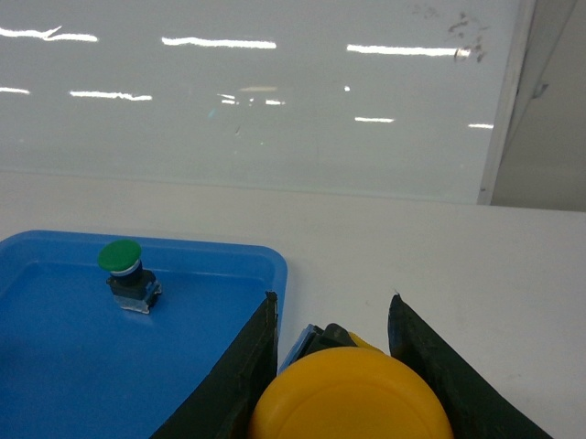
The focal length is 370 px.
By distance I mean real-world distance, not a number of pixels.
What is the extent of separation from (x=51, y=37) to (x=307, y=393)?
619 millimetres

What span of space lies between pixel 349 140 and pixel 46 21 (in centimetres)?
43.3

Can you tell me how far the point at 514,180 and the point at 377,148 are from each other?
0.215m

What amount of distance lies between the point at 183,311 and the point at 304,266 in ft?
0.461

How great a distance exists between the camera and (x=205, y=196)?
1.737 feet

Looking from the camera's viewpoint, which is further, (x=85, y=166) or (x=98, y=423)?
(x=85, y=166)

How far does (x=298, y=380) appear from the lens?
68 mm

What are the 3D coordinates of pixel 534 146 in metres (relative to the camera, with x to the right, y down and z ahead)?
(0.330, -0.119, 0.520)

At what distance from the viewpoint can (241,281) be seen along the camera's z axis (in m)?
0.409

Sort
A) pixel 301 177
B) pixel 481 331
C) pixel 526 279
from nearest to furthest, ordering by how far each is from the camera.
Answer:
pixel 481 331
pixel 526 279
pixel 301 177

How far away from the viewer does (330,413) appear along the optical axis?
0.064 m

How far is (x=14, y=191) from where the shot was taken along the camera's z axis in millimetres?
536

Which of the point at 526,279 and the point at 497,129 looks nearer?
the point at 526,279

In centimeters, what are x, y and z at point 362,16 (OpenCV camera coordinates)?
(7.7, -26.8, 45.7)

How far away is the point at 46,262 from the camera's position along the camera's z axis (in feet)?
1.407

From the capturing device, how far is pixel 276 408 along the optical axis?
0.217ft

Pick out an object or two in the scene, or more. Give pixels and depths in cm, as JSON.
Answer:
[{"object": "blue tray", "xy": [55, 367], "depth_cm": 33.7}, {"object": "yellow button", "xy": [352, 398], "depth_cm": 6.5}]

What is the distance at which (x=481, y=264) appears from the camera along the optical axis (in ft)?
1.446
